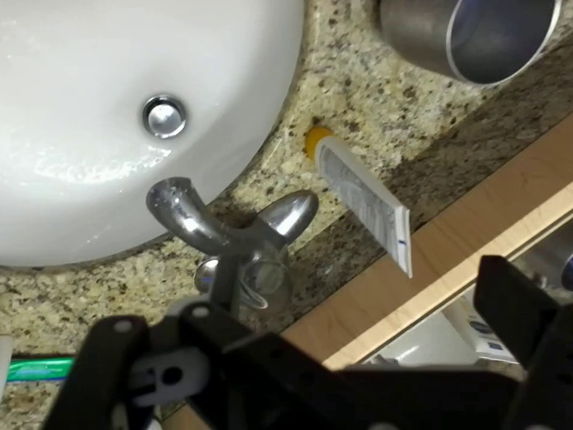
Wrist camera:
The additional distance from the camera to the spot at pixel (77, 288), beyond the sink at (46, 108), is 9.3 centimetres.
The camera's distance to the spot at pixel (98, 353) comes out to 9.7 centimetres.
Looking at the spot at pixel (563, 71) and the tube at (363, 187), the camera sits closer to the tube at (363, 187).
